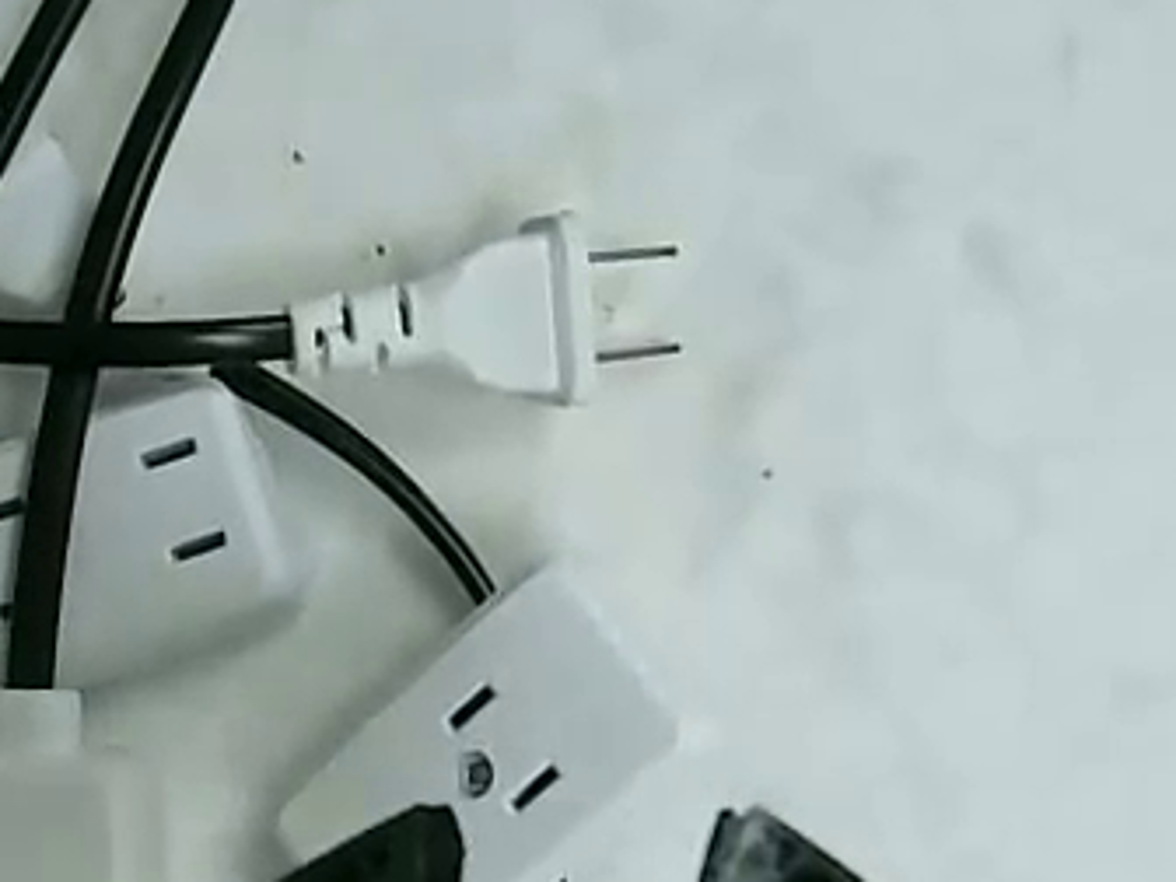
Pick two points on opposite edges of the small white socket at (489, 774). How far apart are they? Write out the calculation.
Physical size ≈ 2.8 cm
Opposite edges: (406, 689), (580, 867)
Apparent size = sqrt((580 - 406)^2 + (867 - 689)^2) = 249 px
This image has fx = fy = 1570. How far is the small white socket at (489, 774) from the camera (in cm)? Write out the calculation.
Distance from the camera = focal length * physical size / apparent size = 1570 * 2.8 / 249 = 17.7 cm
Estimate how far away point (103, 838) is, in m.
0.182
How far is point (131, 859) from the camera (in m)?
0.185
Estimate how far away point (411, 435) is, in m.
0.202
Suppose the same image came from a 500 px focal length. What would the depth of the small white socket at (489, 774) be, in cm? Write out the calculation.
Distance from the camera = focal length * physical size / apparent size = 500 * 2.8 / 249 = 5.6 cm
